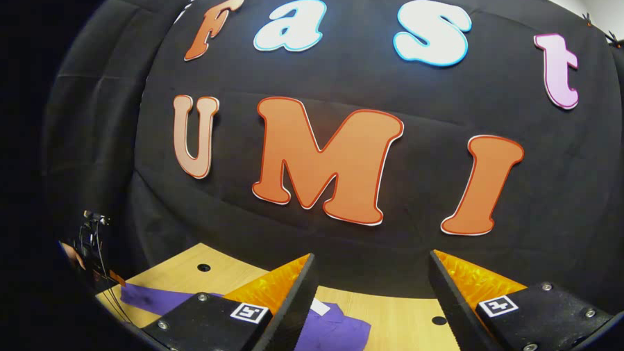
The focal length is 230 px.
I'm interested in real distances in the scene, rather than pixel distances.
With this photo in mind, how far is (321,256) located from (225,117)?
0.515 meters

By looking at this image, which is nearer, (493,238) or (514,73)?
(514,73)

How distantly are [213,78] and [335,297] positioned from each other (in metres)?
0.865

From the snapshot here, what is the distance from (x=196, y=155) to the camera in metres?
0.646

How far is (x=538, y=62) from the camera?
25.0 cm

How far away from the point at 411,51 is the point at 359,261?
0.621 meters

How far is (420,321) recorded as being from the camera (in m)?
0.506

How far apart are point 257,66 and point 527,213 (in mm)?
840

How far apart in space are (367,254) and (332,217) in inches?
6.32

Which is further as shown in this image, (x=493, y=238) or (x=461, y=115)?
(x=493, y=238)

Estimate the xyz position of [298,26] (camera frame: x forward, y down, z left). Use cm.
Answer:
(45.7, -42.7, 6.4)

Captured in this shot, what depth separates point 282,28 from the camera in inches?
18.69

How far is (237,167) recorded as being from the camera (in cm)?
58.6

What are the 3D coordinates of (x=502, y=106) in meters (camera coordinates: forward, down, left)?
(0.325, -0.167, -0.401)

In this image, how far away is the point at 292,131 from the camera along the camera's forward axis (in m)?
0.490

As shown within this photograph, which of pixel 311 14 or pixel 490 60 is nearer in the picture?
pixel 490 60

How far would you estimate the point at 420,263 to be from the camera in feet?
1.708

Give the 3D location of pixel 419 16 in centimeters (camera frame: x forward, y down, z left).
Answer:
(34.5, -42.1, -22.1)

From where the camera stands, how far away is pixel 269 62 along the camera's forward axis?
1.620 feet

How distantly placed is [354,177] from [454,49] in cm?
40.0

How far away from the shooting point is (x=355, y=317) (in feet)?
1.816
